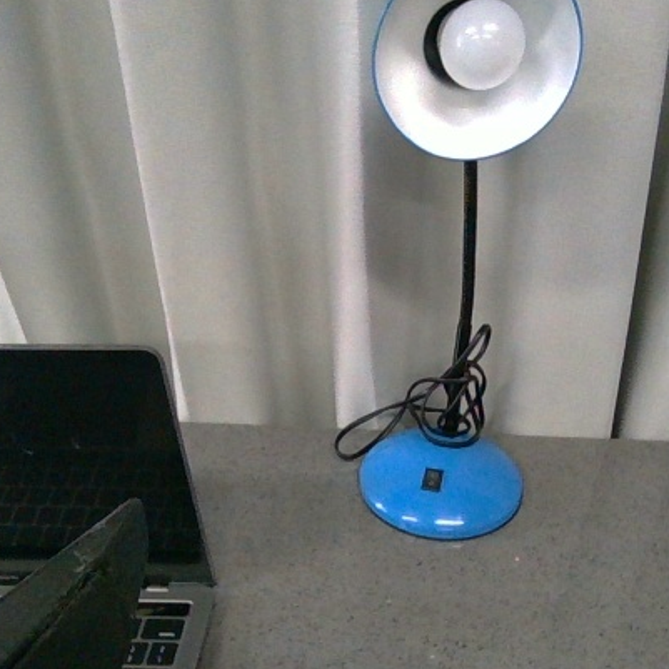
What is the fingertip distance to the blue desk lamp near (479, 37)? Approx. 341 mm.
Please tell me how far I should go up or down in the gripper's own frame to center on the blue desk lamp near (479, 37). Up: 46 mm.
